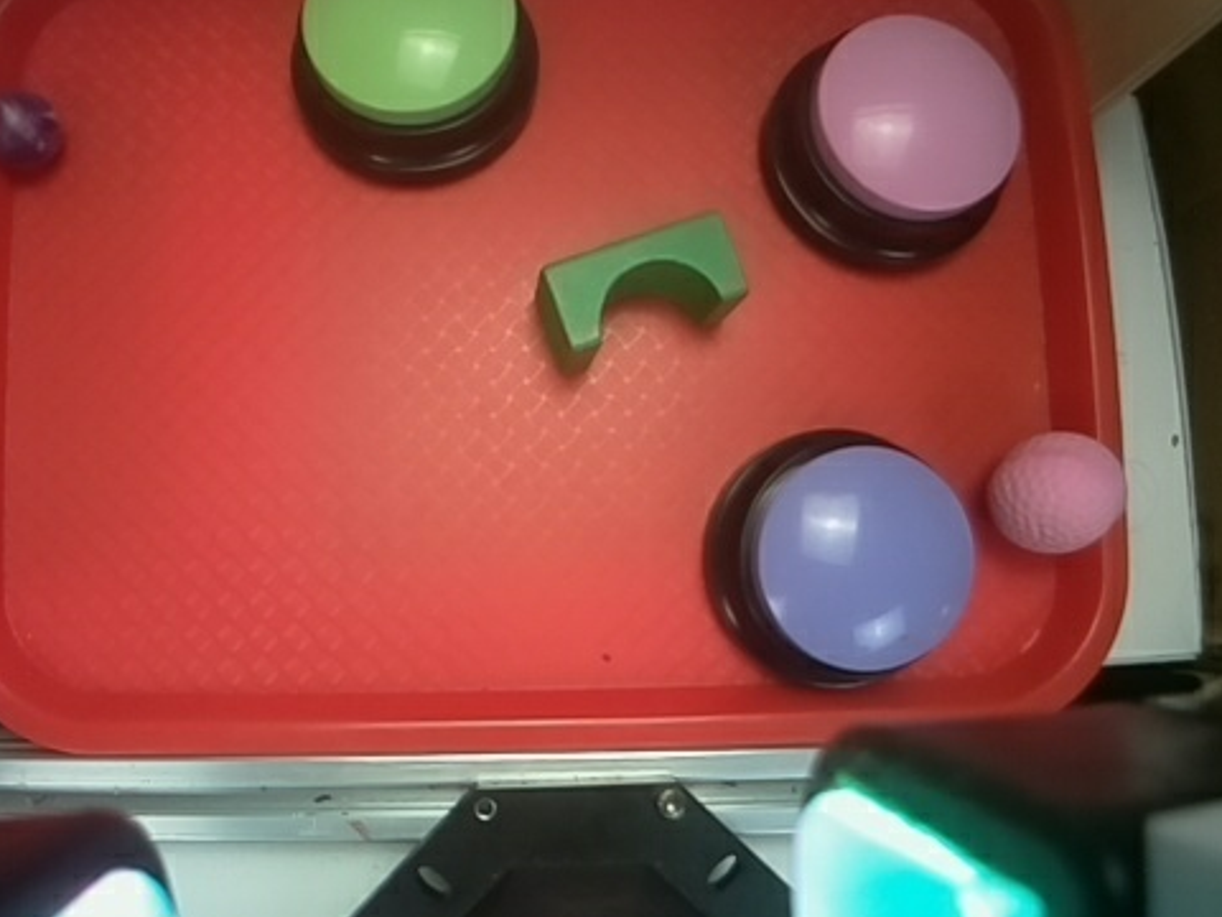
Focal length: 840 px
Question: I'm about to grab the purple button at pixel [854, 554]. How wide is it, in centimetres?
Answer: 7.1

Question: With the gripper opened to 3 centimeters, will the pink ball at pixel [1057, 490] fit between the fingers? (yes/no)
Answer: No

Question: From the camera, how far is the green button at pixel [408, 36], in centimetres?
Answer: 26.1

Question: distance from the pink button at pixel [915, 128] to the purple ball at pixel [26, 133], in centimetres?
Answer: 29.7

